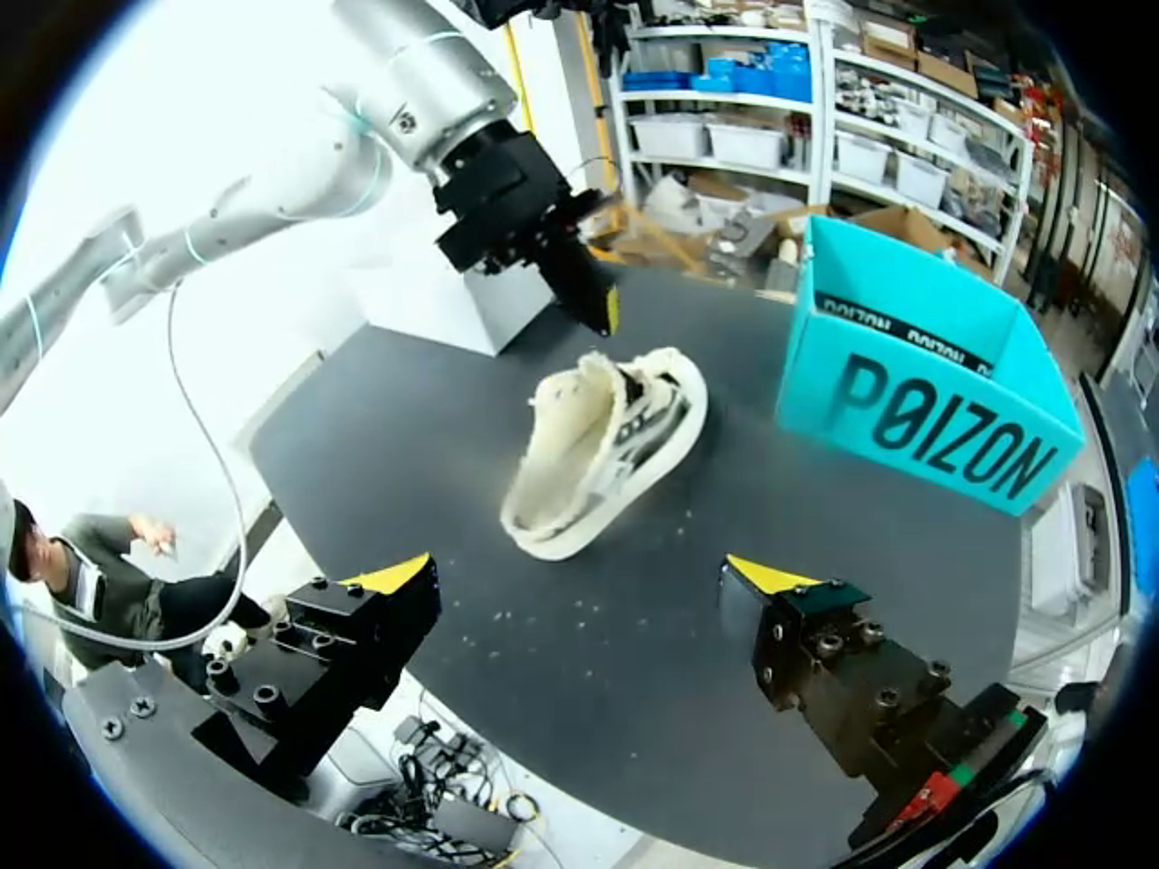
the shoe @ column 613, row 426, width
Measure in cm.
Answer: 13.6cm
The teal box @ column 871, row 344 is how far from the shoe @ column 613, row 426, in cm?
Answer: 23.8cm
